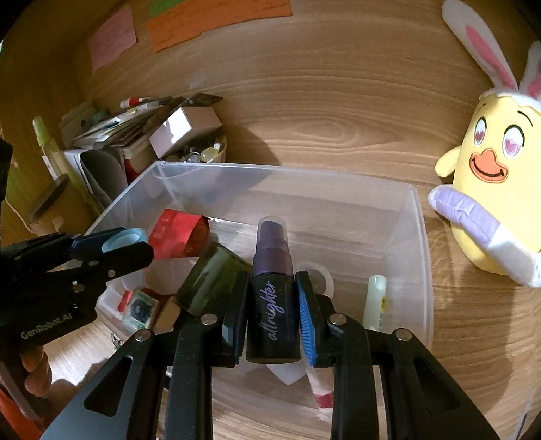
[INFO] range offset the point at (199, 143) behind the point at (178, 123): 4.1 centimetres
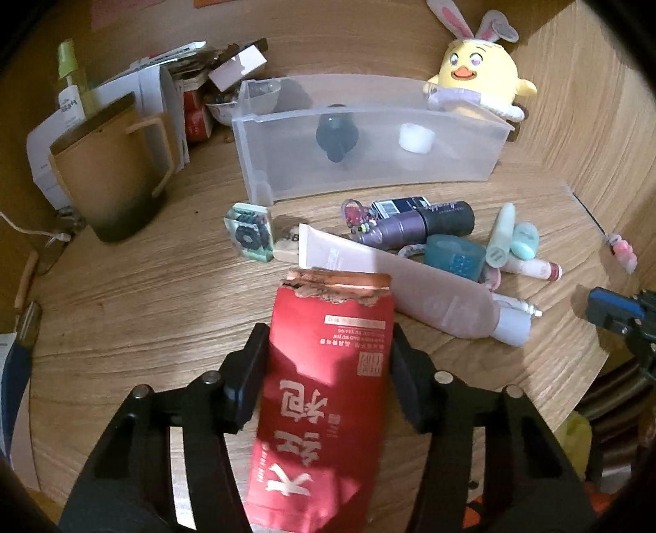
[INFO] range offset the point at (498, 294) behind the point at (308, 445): 4.8 centimetres
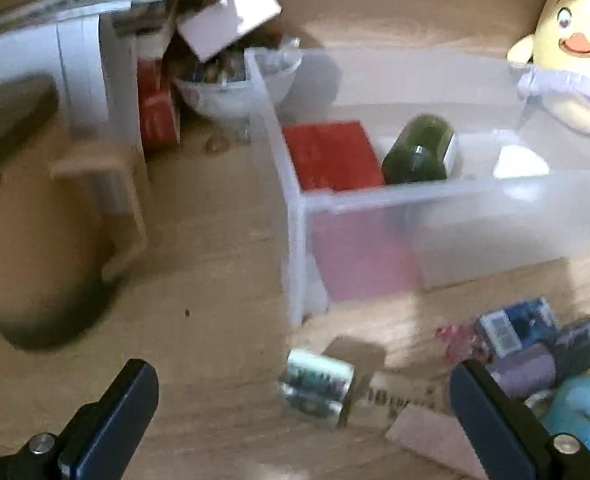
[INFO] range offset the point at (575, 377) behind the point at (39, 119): 2.1 centimetres
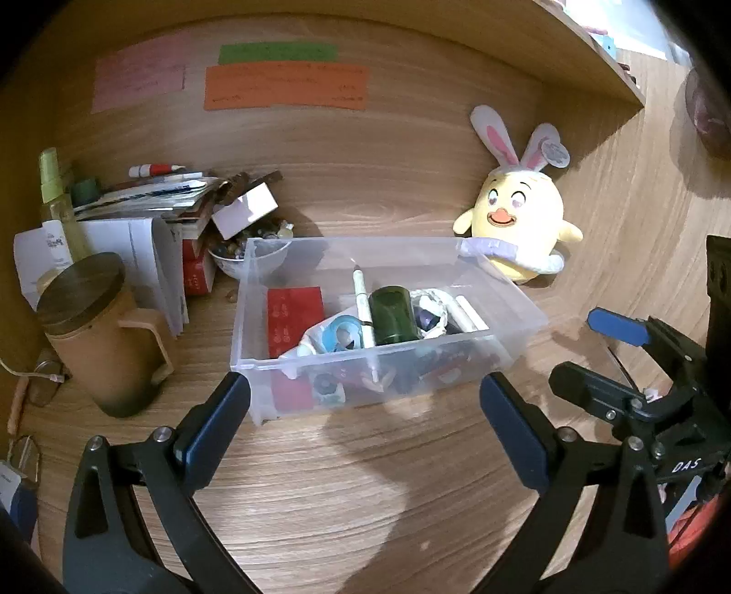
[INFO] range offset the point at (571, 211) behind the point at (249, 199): 7.3 centimetres
